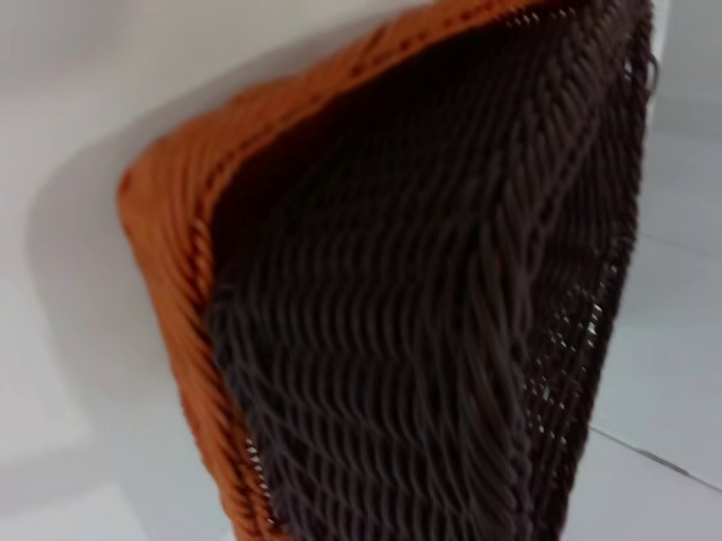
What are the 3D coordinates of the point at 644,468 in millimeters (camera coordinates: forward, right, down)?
(832, 333, 237)

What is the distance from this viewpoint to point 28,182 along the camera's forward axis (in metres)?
0.241

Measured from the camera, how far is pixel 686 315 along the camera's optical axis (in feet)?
2.543

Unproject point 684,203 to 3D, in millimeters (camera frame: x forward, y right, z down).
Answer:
(738, 338, -74)

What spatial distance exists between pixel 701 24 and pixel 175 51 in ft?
1.870

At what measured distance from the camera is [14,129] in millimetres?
233

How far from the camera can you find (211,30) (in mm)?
271

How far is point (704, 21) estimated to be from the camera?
0.652 meters

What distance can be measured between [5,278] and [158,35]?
0.105 meters

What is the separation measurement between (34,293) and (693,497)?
2.591ft

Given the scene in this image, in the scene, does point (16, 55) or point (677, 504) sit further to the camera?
point (677, 504)

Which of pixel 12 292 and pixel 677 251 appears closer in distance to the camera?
pixel 12 292

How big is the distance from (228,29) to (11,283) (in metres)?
0.128

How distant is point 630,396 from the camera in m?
0.830

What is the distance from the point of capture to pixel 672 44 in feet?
2.224

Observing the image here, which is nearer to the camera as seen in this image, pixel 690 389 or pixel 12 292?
pixel 12 292

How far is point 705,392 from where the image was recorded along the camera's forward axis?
778mm

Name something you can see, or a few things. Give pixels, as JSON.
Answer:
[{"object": "brown basket", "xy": [429, 283]}]
